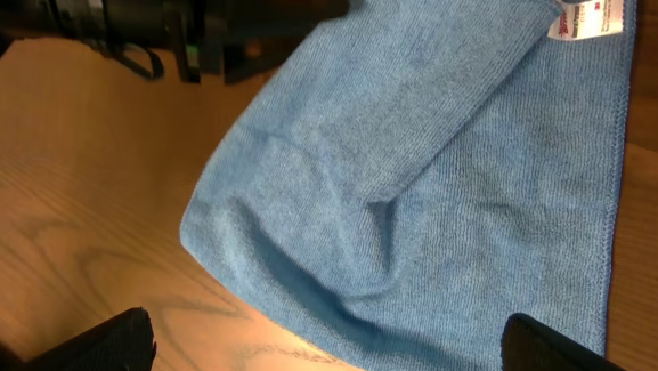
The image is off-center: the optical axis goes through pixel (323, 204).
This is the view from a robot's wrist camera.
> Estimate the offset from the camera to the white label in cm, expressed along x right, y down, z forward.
(14.8, -10.2, 20.2)
